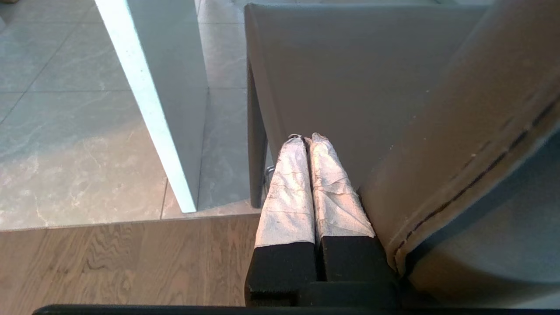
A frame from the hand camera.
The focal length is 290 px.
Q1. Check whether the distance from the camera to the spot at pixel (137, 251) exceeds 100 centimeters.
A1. no

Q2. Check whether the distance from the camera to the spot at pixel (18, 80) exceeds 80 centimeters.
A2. yes

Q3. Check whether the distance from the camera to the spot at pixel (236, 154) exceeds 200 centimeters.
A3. no

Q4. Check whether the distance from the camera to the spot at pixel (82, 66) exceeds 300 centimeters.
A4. no

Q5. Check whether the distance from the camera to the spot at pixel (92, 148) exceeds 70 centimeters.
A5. yes

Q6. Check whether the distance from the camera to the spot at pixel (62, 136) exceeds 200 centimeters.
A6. no

